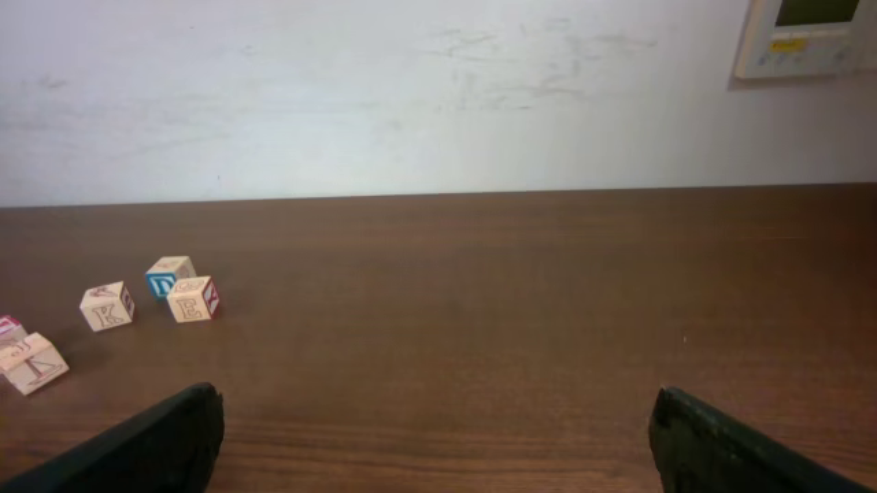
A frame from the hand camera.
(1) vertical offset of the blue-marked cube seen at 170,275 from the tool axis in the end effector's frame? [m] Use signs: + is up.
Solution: -0.135
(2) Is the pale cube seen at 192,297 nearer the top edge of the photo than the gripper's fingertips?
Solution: yes
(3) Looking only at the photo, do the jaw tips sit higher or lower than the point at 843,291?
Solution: lower
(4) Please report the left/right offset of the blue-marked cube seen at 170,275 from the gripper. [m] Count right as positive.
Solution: -0.259
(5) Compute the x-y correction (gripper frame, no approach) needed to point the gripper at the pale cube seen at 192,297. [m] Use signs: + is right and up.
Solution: (-0.219, -0.137)
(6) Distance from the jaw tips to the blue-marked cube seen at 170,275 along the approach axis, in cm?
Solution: 30.5
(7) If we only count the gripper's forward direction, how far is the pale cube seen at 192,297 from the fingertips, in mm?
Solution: 267
